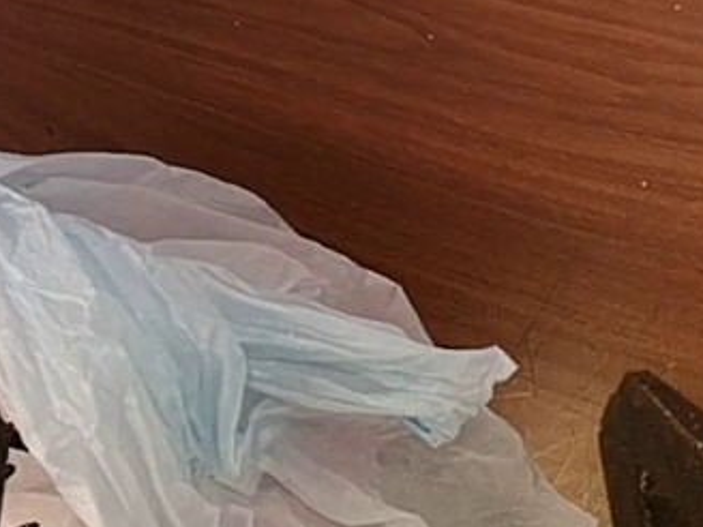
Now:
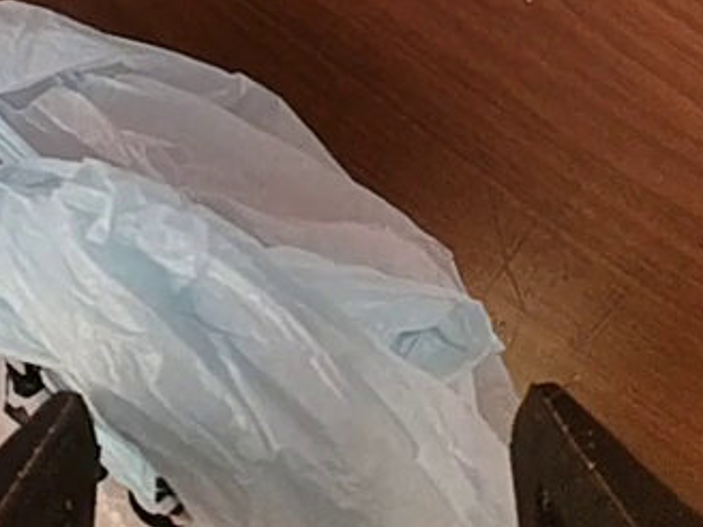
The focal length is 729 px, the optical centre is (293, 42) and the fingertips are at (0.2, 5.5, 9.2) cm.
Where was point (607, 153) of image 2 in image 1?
[528, 136]
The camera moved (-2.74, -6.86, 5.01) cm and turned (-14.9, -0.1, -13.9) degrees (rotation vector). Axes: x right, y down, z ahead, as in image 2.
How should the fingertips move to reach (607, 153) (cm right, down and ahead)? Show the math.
In image 1: (528, 136)
Lens distortion: significant, but it mostly cancels in the depth
Corrected for the turn = (528, 136) rotated by (14.9, 0.1, 13.9) degrees = (521, 1)
Disparity in y = 1 − 153 = -152 px
Pixels from centre = 1 − 42 = -41 px
Depth = (focal length × move down − pixels from centre × move ahead) / disparity = (729 × (-6.86) − (-41) × 5.01) / (-152) = (-5000.94 − (-205.41)) / (-152) = -4795.53 / (-152) = 31.5 cm
Right of the camera ≈ 14.7 cm
Down from the camera ≈ 5.2 cm
Offset = (right, down, depth) − fingertips = (14.7, 5.2, 31.5) − (0.2, 5.5, 9.2) = (14.5, -0.3, 22.3) cm
If I closed now, would that point be between the fingertips? no
